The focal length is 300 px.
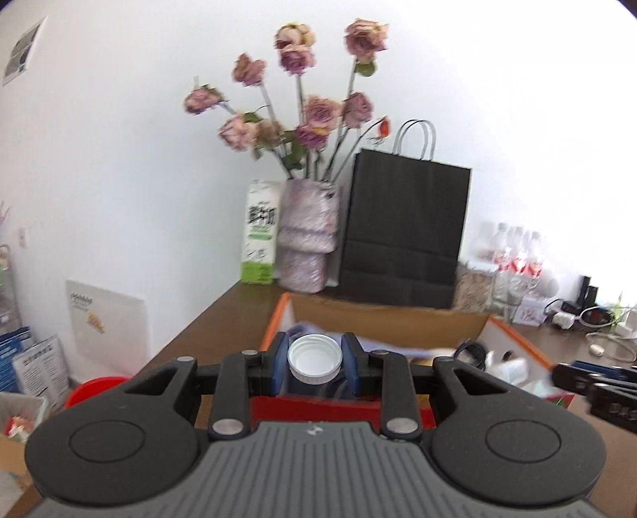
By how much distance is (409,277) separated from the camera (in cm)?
61.5

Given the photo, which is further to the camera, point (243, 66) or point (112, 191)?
point (112, 191)

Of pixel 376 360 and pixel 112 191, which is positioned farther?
pixel 112 191

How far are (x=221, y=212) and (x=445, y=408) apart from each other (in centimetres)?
73.9

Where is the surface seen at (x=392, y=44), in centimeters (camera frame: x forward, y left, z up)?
(59.4, -19.8, 57.6)

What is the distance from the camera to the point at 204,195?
726mm

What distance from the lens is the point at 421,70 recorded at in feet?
1.985

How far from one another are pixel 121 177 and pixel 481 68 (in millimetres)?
1087

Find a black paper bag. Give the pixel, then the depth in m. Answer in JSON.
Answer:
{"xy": [404, 231], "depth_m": 0.601}

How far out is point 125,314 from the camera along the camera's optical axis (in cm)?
83.3

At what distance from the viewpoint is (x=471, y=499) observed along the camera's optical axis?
34 mm

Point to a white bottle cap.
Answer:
[315,358]

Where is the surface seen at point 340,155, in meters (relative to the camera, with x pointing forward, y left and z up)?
(0.653, -0.057, 0.254)

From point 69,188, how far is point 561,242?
1.620m

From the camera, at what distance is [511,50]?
1.808 feet

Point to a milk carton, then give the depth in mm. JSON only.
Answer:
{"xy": [261, 233], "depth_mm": 641}

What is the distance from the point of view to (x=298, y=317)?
420 mm

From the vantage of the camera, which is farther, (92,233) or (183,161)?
(92,233)

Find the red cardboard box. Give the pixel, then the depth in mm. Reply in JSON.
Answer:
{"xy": [339, 407], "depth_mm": 193}

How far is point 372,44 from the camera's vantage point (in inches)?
14.40

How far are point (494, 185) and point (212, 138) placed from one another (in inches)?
29.30
